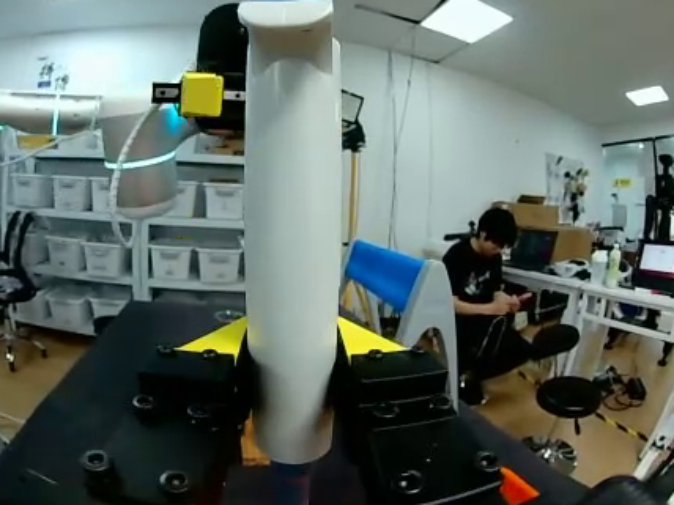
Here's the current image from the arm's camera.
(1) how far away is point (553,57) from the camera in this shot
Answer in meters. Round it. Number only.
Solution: 2.40
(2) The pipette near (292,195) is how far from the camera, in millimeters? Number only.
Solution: 79
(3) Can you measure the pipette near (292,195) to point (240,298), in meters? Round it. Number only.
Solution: 2.40
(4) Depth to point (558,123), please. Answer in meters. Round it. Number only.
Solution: 3.74
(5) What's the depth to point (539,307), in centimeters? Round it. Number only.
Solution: 284
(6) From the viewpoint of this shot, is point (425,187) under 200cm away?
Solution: nope
